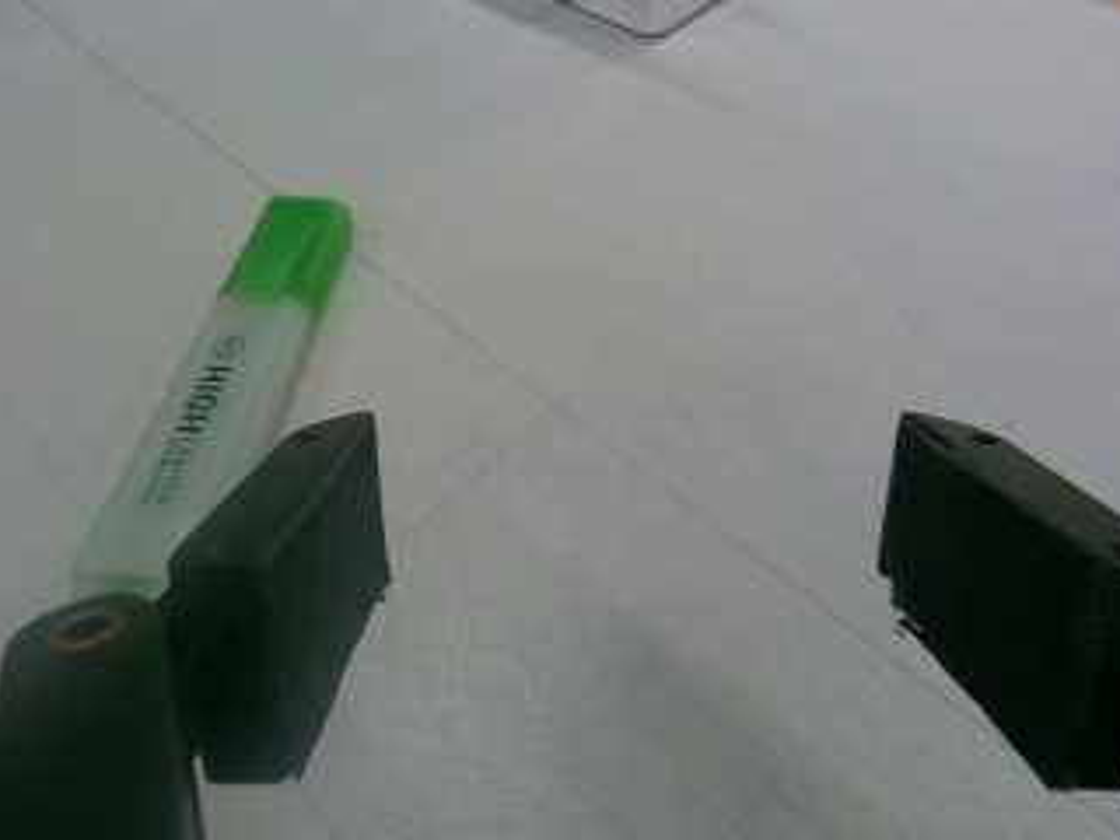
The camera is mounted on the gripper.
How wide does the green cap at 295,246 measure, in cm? around 2.4 cm
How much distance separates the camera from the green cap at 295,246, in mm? around 195 mm
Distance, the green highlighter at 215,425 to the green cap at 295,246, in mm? around 57 mm
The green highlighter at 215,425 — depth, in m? around 0.162 m
